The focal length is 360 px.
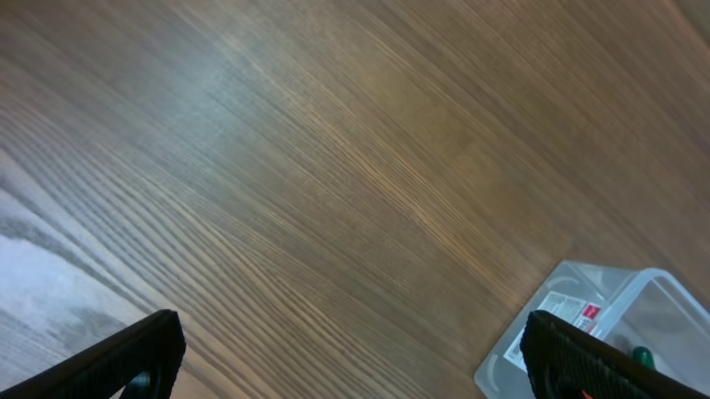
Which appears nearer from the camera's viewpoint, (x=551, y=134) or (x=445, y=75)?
(x=445, y=75)

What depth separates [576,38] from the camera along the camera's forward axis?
0.380m

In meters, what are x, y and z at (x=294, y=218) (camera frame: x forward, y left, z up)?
(0.325, 0.056, -0.016)

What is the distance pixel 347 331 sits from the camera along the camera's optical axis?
0.338 m

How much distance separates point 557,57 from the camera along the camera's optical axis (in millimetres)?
376

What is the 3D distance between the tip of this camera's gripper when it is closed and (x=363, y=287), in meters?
0.249

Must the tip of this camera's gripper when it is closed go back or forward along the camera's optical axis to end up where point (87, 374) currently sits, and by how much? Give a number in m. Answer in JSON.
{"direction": "back", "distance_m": 0.032}

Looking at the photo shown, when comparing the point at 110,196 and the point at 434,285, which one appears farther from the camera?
the point at 434,285

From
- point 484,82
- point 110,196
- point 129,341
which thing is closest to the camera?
point 129,341

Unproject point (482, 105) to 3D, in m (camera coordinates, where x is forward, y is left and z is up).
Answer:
(0.360, -0.125, 0.095)

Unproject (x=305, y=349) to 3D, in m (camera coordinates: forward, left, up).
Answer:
(0.331, 0.047, -0.137)

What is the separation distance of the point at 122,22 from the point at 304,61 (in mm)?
150

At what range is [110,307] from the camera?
0.974 ft

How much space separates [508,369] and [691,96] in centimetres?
37.9

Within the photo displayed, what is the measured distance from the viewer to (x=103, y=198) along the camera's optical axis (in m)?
0.294

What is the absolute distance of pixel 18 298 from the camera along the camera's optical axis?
0.930 feet

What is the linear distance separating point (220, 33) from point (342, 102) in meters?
0.120

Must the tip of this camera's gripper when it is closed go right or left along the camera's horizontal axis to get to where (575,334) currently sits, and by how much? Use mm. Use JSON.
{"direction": "right", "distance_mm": 48}

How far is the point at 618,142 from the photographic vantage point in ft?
1.292

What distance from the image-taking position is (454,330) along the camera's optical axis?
14.18 inches

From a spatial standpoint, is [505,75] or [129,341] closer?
[129,341]

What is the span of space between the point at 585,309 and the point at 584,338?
27.9 cm

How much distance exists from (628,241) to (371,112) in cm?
32.5

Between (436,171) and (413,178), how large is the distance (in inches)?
1.00

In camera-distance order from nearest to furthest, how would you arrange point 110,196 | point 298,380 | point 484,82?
point 110,196
point 298,380
point 484,82

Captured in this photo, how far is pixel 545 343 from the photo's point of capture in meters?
0.085

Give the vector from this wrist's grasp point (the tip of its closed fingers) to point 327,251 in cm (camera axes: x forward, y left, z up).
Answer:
(23.7, 2.6, -1.2)
